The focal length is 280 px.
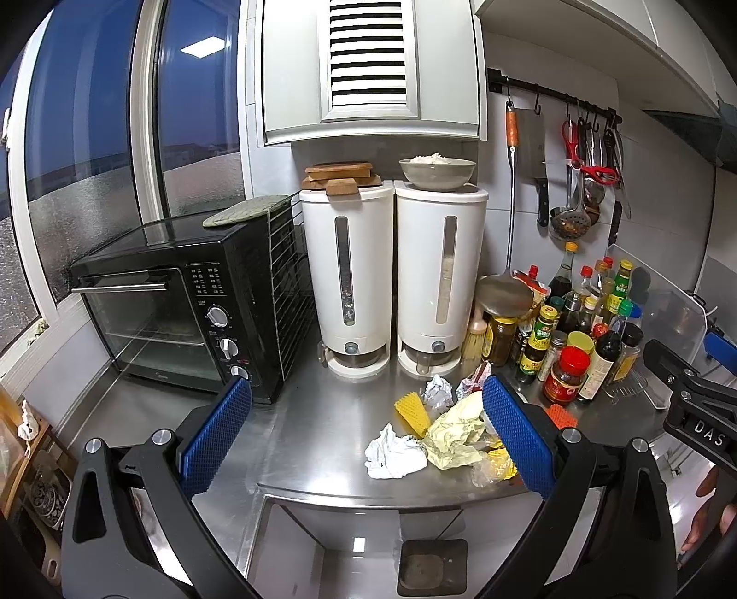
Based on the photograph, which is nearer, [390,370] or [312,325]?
[390,370]

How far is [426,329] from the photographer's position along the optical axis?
1.788 feet

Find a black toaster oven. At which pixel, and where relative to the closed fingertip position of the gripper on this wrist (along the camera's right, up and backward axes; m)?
(184,299), offset (-0.324, 0.031, -0.292)

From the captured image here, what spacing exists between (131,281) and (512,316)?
2.520ft

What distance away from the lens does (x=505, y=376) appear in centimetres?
58.6

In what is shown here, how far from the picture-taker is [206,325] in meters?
0.439

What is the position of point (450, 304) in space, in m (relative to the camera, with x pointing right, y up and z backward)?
(0.150, -0.013, -0.510)

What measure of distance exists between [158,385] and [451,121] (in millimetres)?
900

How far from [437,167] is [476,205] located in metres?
0.087

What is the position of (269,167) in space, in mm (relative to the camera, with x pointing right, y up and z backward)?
(-272, 355, -683)

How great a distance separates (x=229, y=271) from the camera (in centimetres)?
38.9

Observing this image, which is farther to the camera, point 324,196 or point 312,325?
point 312,325

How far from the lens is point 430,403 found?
50.3 centimetres

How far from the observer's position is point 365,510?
1.159ft

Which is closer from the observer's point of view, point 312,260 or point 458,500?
point 458,500

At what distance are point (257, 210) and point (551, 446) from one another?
54.0 cm

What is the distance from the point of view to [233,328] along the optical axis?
43.9 centimetres

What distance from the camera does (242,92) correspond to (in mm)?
517
